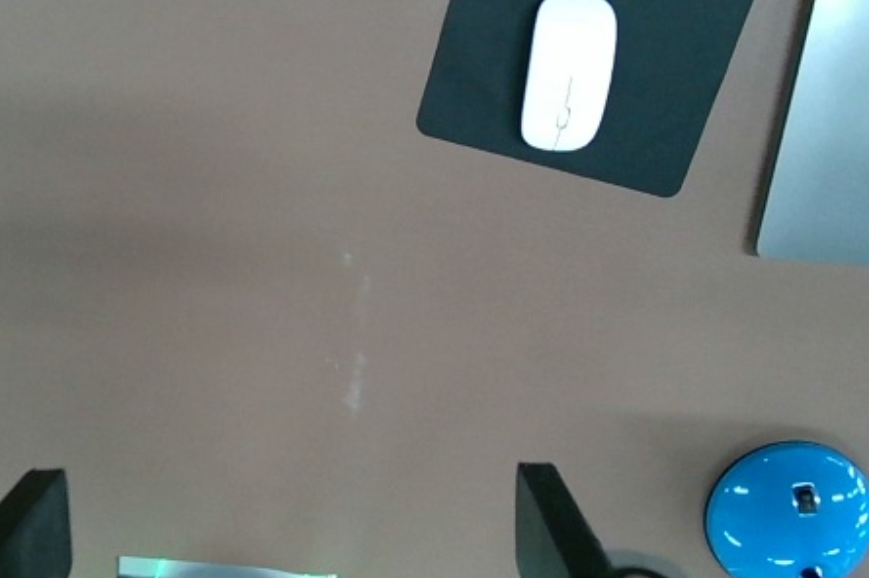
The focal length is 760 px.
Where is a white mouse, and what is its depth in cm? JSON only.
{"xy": [571, 71], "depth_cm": 52.5}
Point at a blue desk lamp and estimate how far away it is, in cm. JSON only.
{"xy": [793, 518], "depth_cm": 62.0}
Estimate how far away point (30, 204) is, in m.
0.575
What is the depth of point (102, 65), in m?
0.547
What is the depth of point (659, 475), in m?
0.639
